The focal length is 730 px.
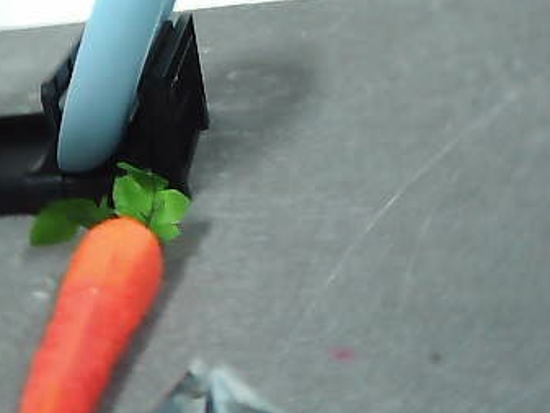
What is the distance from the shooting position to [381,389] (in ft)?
0.943

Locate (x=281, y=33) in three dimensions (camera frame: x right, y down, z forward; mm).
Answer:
(5, -152, 660)

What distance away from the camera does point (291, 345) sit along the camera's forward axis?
1.030ft

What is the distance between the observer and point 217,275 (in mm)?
363

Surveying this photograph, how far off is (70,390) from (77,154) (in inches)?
6.46

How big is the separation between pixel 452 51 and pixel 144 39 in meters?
0.292

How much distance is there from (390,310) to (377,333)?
1.6 cm

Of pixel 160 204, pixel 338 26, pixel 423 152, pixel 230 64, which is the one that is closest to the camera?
pixel 160 204

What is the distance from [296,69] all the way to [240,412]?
0.496 metres

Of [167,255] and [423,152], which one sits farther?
[423,152]

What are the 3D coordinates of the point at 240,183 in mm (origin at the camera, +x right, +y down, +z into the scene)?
(-21, -14, 440)

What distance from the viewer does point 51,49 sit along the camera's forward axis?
700 mm

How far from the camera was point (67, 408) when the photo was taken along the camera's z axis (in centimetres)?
26.8

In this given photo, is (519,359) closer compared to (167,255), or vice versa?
(519,359)

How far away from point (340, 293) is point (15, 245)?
0.189m

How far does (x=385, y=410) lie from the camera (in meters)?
0.278

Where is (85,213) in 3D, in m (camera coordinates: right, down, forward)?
(-0.099, 0.003, 0.380)

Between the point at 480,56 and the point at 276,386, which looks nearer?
the point at 276,386

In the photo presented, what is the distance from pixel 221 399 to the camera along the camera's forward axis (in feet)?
0.373

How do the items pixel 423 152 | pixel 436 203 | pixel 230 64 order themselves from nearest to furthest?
pixel 436 203, pixel 423 152, pixel 230 64

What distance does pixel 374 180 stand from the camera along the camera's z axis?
0.426 m

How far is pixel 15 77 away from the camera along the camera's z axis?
644 millimetres

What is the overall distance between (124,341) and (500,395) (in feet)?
0.495
